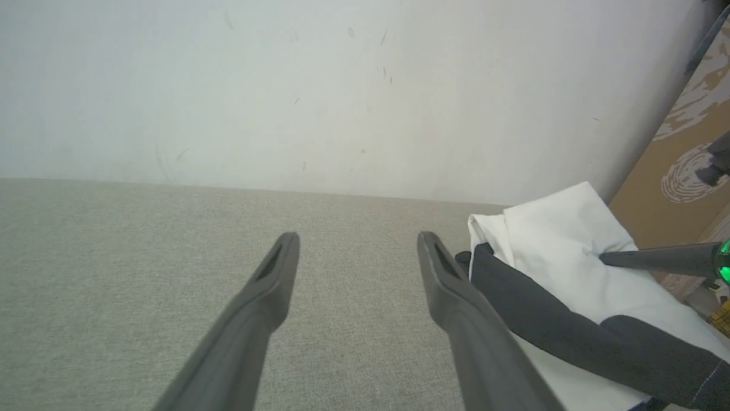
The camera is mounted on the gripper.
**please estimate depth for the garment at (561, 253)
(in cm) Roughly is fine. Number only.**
27

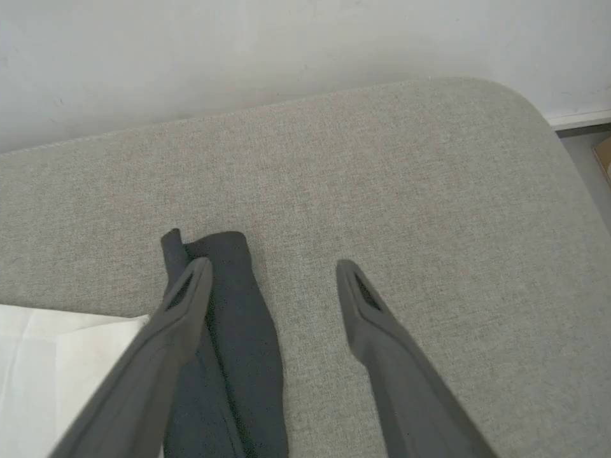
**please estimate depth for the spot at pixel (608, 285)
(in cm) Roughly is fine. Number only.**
23

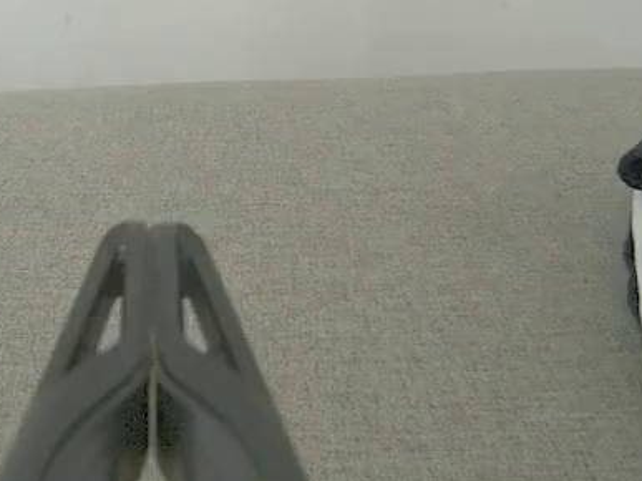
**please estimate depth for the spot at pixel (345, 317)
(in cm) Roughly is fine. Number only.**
30

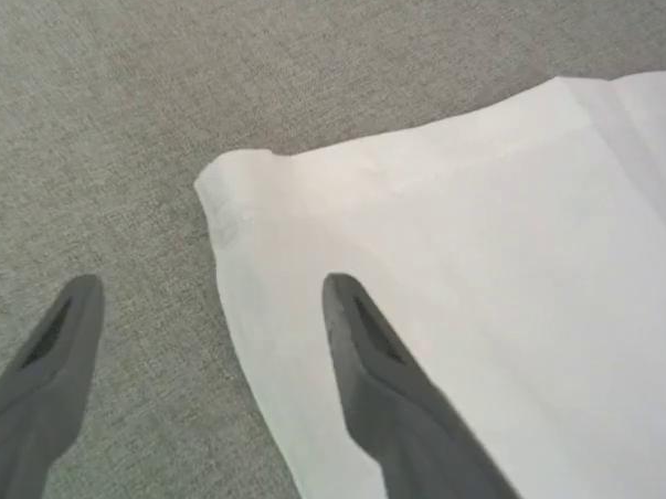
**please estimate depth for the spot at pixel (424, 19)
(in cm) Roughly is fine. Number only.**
22

